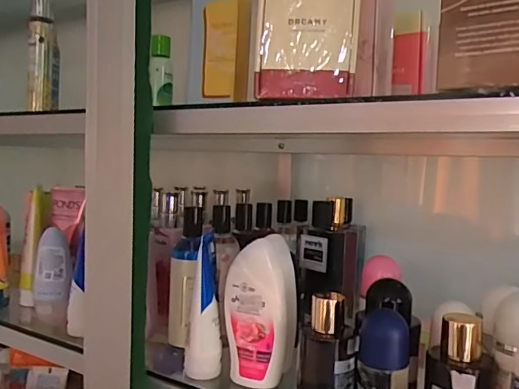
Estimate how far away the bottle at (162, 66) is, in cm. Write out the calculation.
Edges: (158, 34), (163, 105)
Physical size ≈ 10.3 cm
Size in the image = √((163 − 158)² + (105 − 34)²) = 71 px
Focal length ≈ 480 px
Depth = focal length × physical size ÷ size in the image = 480 × 10.3 ÷ 71 = 69.6 cm
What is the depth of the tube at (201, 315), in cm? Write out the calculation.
Edges: (203, 234), (203, 380)
Physical size ≈ 13.4 cm
Size in the image = 380 − 234 = 146 px
Depth = focal length × physical size ÷ size in the image = 480 × 13.4 ÷ 146 = 44.1 cm
